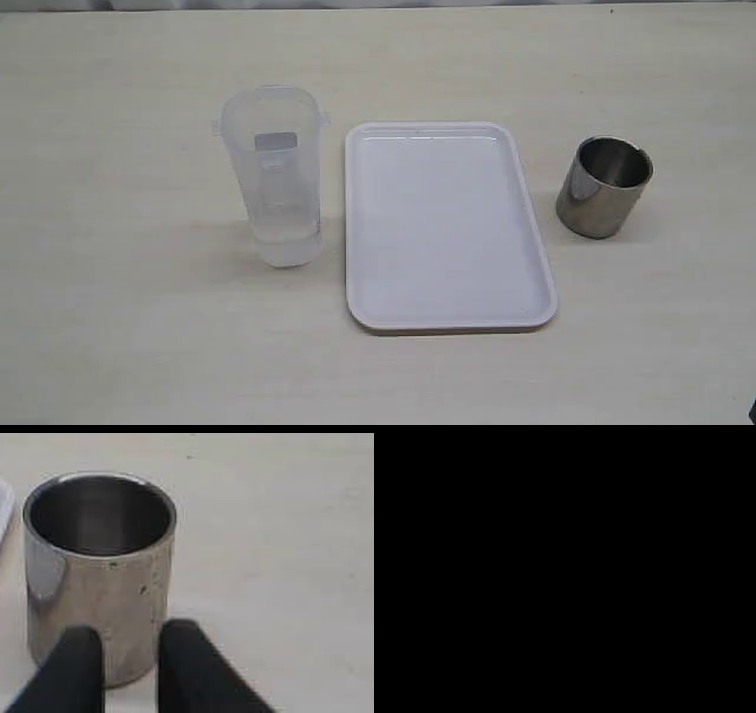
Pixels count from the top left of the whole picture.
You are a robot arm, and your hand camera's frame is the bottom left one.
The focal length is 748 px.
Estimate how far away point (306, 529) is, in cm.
47.0
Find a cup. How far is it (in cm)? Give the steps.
Location: (99, 567)
Edge pixels: (26, 580), (169, 580)
Apparent size = 169 - 26 = 143 px
True size ~ 6.5 cm
Distance from the camera = focal length * true size / apparent size = 748 * 6.5 / 143 = 34.0 cm
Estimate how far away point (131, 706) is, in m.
0.349
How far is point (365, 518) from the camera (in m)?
0.482
